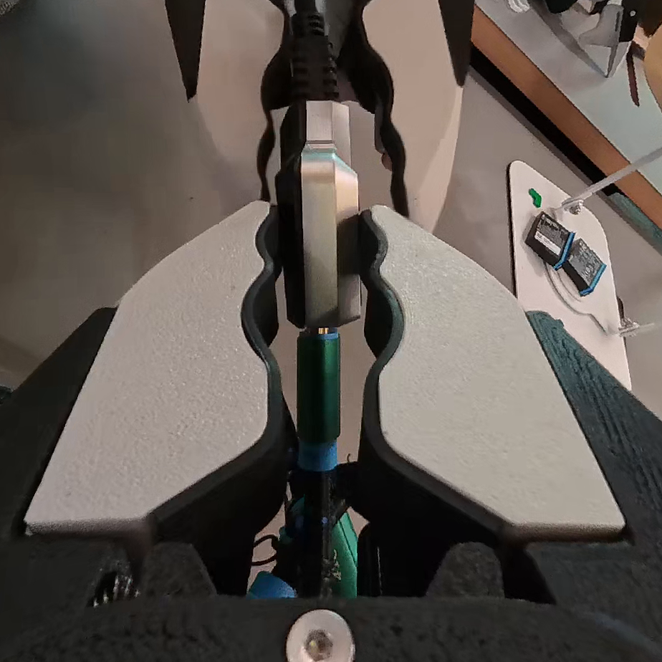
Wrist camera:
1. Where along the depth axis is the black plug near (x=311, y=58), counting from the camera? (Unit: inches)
Approximately 6.1 inches
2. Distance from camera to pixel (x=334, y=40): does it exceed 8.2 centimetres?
Yes
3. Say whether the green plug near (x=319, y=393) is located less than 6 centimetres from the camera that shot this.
No
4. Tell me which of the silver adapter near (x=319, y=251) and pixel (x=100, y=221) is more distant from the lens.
Pixel (x=100, y=221)
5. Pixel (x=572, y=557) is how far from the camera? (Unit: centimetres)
Approximately 6.5 centimetres
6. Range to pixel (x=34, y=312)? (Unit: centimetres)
Approximately 27.0 centimetres
